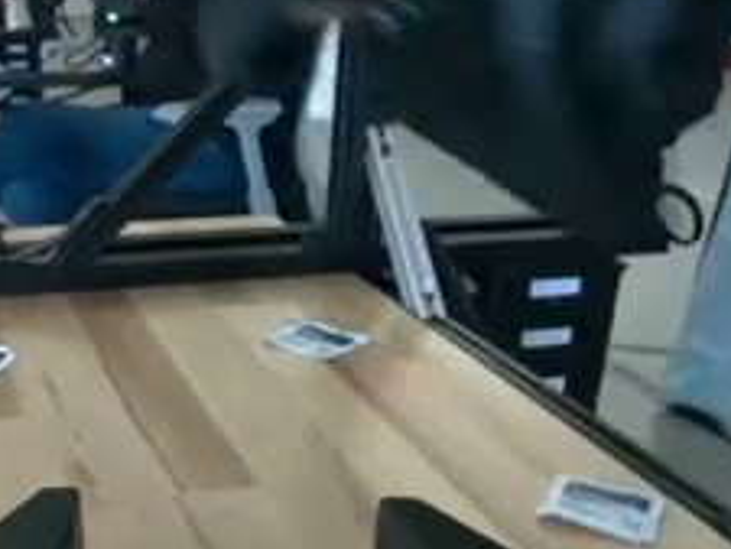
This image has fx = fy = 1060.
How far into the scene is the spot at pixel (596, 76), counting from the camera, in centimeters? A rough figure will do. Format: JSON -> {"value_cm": 33}
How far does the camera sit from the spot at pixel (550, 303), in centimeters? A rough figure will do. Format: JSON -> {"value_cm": 95}
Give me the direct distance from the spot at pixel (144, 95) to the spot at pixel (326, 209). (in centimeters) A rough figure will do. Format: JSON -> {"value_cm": 115}
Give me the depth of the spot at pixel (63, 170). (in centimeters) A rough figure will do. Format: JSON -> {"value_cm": 175}
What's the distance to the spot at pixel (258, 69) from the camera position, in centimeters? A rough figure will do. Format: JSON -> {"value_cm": 31}
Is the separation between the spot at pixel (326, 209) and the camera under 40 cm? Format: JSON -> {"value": false}
